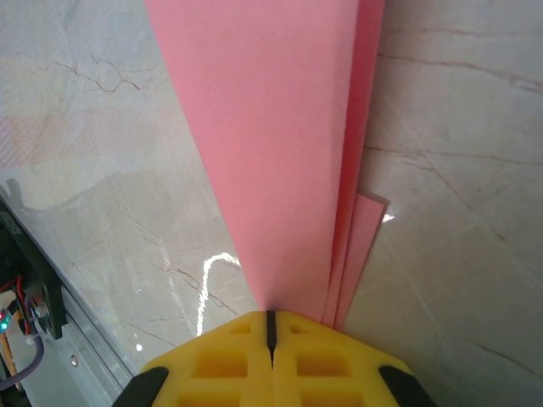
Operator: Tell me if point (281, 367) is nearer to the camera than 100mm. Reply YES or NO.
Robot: YES
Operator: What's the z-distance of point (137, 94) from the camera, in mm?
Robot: 114
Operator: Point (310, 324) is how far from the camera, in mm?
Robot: 81
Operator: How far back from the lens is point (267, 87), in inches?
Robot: 2.8
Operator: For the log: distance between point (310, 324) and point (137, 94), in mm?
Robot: 93
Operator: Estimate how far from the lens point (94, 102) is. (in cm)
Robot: 13.7
